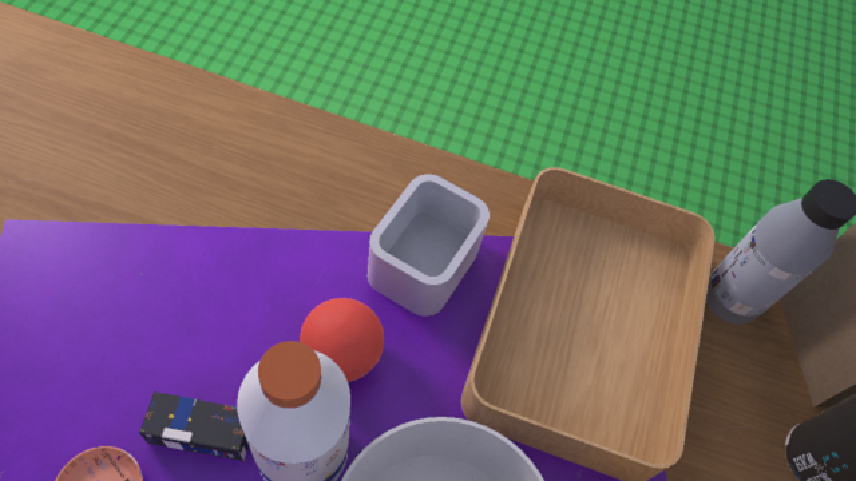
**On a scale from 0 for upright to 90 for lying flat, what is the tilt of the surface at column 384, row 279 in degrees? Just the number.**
0

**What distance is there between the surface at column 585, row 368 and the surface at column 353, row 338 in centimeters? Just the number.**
17.6

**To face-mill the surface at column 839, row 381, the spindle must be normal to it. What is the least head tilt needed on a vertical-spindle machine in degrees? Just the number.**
90

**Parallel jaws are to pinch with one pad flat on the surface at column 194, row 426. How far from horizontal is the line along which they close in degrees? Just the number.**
90

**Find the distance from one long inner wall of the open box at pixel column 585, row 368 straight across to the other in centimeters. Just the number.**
13.8

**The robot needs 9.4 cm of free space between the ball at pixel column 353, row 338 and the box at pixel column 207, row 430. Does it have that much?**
Nope.

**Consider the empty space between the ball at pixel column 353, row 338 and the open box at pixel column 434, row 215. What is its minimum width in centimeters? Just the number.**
2.8

